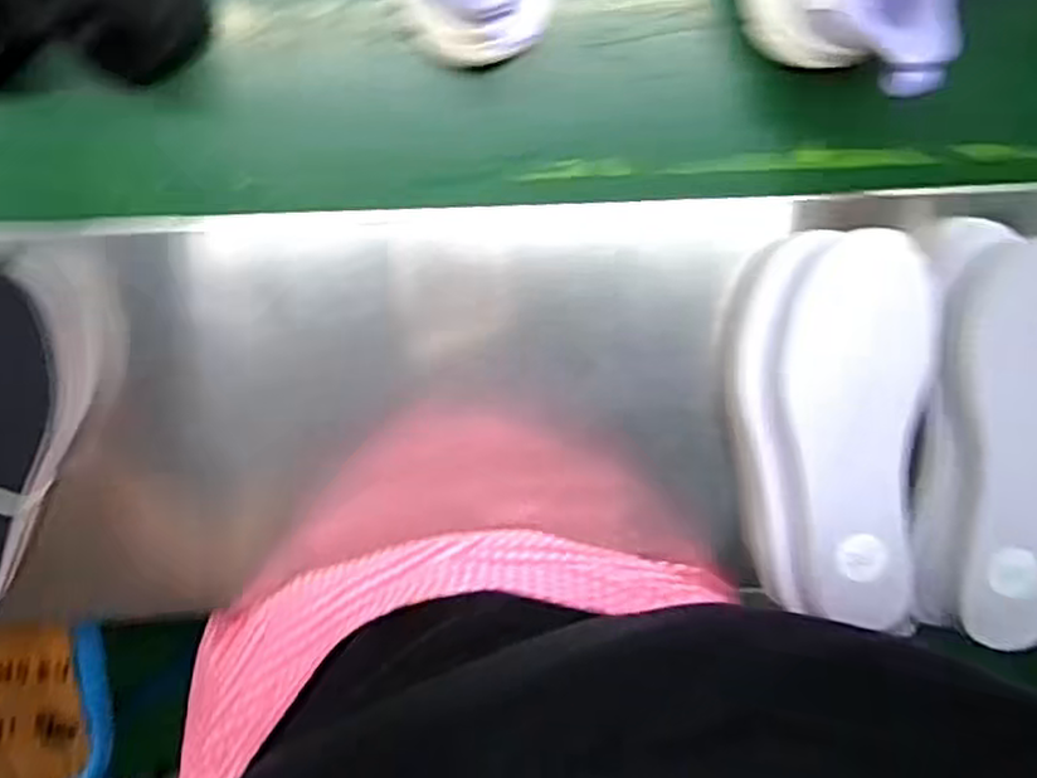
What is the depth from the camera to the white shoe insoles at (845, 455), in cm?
48.1
